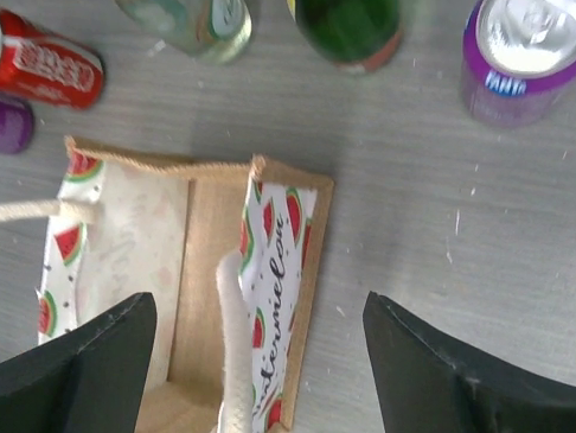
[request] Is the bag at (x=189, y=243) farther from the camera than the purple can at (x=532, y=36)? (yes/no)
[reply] yes
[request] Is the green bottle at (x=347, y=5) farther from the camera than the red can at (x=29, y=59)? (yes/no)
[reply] no
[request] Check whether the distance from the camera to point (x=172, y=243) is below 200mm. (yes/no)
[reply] no
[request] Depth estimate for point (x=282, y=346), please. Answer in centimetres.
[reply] around 33.4cm
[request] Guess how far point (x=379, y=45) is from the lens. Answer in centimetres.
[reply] around 32.7cm
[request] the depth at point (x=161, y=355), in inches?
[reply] around 16.0in
